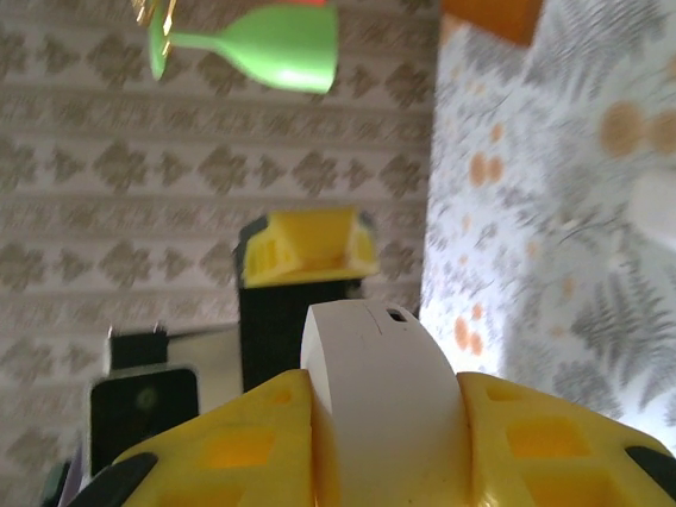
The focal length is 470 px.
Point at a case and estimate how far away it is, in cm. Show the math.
Pixel: (379, 370)
Opposite edges: (316, 414), (461, 396)
Size in the image = sqrt((461 - 316)**2 + (414 - 396)**2) = 146 px
Actual size ~ 2.5 cm
Depth = focal length * actual size / size in the image = 470 * 2.5 / 146 = 8.0 cm
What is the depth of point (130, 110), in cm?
63.1
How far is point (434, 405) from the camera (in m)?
0.078
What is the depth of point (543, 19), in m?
0.414
